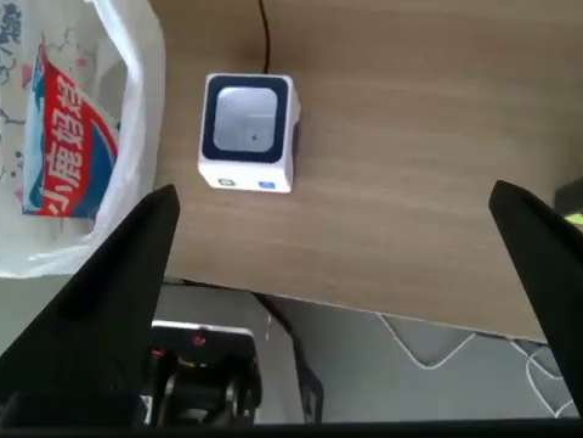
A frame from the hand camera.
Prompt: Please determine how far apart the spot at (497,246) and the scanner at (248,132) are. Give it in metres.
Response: 0.28 m

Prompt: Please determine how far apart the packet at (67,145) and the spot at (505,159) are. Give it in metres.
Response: 0.45 m

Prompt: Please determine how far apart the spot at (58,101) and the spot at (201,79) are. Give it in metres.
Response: 0.18 m

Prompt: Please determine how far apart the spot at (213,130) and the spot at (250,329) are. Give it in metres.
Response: 0.61 m

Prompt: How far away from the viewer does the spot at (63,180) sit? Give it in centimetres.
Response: 37 cm

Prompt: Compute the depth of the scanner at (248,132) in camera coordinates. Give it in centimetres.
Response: 40 cm

